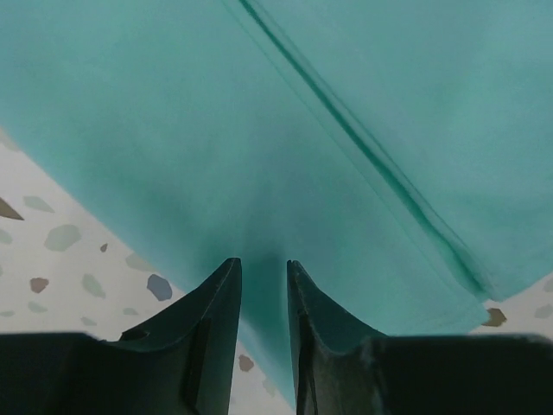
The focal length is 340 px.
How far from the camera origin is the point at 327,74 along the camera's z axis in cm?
14.8

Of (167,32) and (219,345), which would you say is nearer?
(219,345)

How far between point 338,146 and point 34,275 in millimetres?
171

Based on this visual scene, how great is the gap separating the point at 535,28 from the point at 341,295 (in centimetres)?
14.5

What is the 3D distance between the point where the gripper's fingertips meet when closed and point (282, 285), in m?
0.029

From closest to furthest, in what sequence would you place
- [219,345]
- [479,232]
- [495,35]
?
1. [219,345]
2. [495,35]
3. [479,232]

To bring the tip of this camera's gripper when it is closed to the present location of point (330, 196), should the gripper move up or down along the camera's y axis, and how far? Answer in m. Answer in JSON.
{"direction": "up", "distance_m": 0.031}

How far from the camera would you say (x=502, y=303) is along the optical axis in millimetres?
175

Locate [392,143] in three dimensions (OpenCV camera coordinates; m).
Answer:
(0.051, -0.031, 0.155)

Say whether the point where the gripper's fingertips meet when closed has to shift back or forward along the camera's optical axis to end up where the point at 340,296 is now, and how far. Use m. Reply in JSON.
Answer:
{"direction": "forward", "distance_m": 0.024}

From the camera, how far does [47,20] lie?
0.473 feet

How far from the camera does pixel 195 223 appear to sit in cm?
16.5

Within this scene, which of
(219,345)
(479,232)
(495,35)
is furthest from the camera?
(479,232)

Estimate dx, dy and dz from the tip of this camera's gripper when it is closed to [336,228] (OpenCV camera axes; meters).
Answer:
(0.035, -0.015, 0.016)

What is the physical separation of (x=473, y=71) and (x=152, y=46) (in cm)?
14.1

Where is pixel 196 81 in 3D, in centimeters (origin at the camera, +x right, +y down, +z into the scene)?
(-3.8, -5.7, 15.0)

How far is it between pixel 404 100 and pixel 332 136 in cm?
3.5

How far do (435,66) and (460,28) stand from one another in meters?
0.018

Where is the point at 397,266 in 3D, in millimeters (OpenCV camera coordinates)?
(57, 28, 168)

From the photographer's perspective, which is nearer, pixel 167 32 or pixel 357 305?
pixel 167 32

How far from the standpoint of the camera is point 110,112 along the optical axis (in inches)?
6.06

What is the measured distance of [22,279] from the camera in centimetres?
17.7

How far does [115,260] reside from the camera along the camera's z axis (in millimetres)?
173

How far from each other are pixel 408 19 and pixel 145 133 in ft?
0.412

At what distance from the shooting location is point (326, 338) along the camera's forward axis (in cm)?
6.6

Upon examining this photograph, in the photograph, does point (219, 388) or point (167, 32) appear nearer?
point (219, 388)

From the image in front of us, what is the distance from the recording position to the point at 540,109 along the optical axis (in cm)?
14.9
